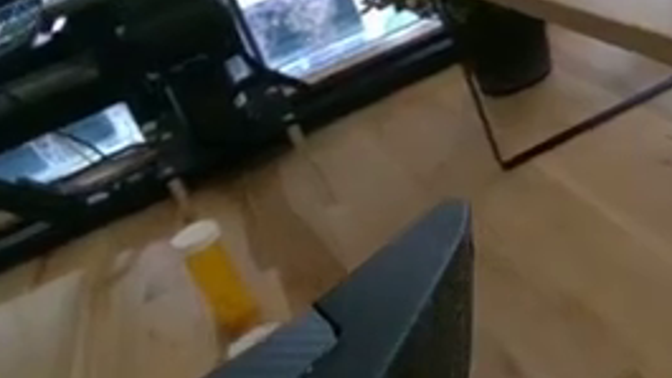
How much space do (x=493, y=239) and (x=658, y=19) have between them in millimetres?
232

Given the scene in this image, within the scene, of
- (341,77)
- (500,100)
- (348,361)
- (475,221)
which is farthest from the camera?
(341,77)

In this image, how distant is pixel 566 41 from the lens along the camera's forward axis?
720mm

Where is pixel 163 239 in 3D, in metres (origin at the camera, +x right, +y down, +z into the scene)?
(-0.128, 0.037, 0.687)

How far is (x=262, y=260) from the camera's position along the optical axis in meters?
0.586

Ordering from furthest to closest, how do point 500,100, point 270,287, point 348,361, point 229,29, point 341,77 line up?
1. point 341,77
2. point 229,29
3. point 500,100
4. point 270,287
5. point 348,361

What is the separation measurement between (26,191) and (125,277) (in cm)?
14.9

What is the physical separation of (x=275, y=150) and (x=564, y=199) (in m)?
0.334

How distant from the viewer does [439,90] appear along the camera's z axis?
73.6cm

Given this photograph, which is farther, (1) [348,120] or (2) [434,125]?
(1) [348,120]

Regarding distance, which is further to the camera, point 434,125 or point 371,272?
point 434,125

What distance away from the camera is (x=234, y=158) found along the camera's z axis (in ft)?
2.517

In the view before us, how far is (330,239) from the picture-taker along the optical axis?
0.569 metres

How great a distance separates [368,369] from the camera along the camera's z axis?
0.066 metres

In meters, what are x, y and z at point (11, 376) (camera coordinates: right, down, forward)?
(-0.196, 0.114, 0.587)

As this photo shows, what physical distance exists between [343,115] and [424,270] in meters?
0.693

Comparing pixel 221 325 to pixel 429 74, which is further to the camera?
pixel 429 74

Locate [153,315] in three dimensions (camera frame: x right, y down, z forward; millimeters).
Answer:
(-112, 79, 578)

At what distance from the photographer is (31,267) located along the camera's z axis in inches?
29.35

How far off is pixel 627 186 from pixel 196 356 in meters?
0.269

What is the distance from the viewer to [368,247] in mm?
538

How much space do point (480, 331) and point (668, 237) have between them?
11.0cm

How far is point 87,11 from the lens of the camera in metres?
1.138
